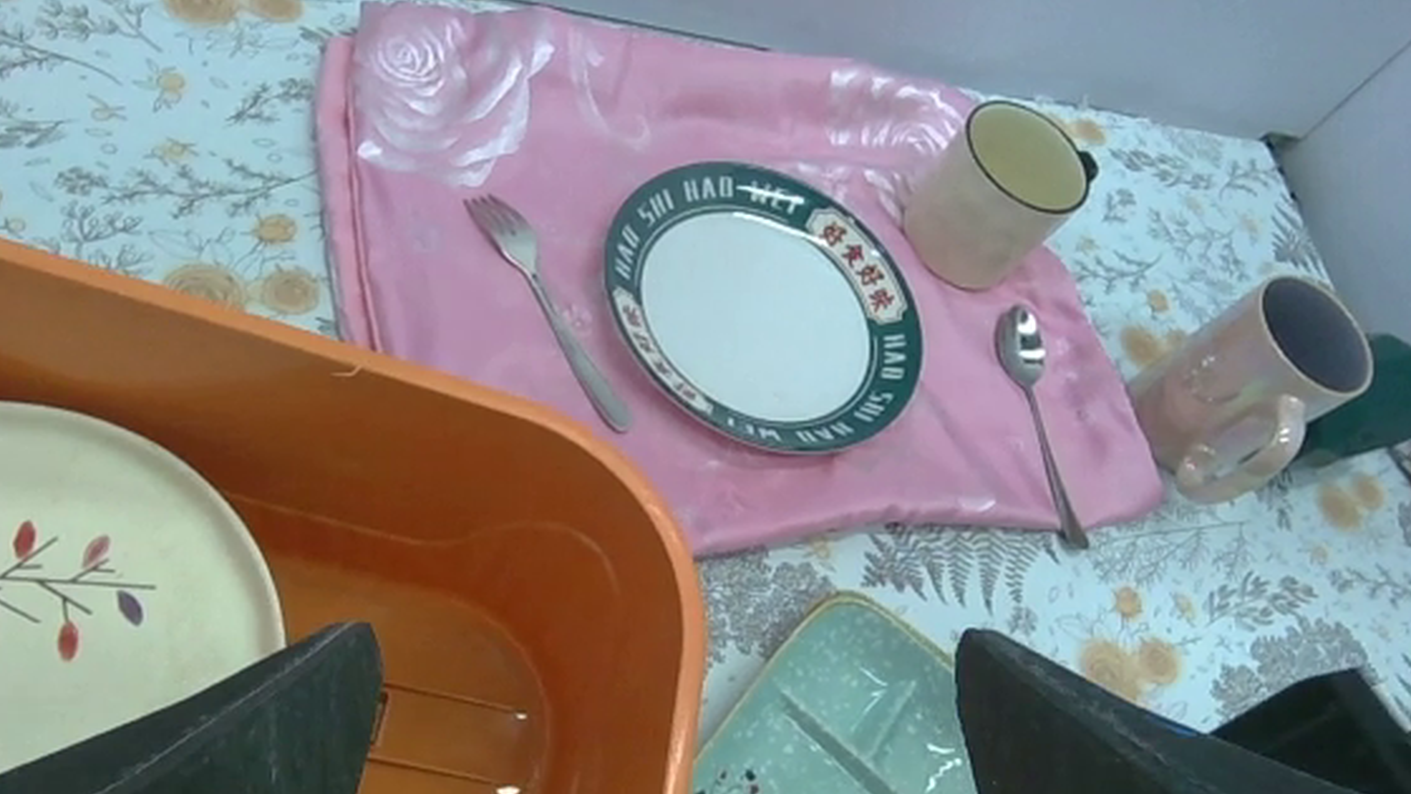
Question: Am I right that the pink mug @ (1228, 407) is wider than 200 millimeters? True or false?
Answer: false

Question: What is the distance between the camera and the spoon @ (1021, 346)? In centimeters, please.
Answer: 63.8 centimeters

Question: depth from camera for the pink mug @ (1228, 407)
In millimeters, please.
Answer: 596 millimeters

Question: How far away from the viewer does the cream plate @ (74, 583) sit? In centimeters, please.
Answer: 32.3 centimeters

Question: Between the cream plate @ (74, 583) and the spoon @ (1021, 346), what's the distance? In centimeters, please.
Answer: 54.5 centimeters

